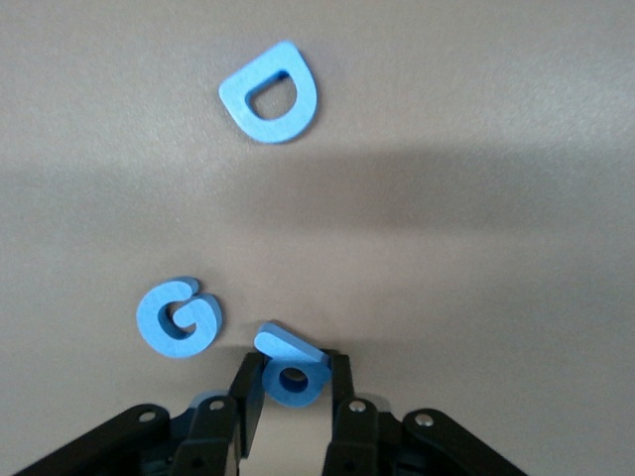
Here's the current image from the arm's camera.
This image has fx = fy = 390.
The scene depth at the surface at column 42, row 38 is 15 cm.
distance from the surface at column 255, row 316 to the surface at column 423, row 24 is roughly 13 cm
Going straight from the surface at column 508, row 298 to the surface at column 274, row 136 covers 12 cm.
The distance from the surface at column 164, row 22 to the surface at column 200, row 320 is 12 cm.
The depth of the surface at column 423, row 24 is 14 cm.
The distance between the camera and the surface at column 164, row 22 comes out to 14 cm.
